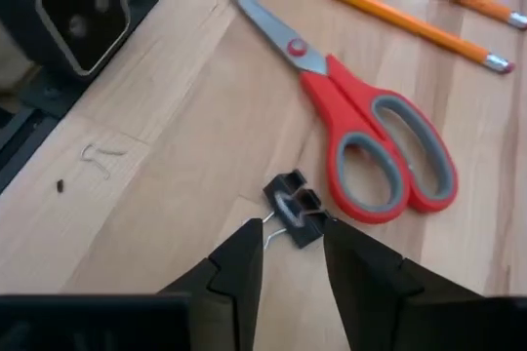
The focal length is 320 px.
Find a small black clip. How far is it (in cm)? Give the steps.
Position in the image: (294, 200)
Opposite edges: (271, 182), (313, 240)
Size in pixels = √((313 − 271)² + (240 − 182)²) = 72 px
True size ≈ 3.3 cm
Distance from the camera = focal length × true size / size in pixels = 320 × 3.3 / 72 = 14.7 cm
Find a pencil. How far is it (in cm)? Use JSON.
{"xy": [469, 53], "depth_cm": 20.3}
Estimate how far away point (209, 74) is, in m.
0.169
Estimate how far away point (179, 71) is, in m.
0.167
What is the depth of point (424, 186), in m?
0.162
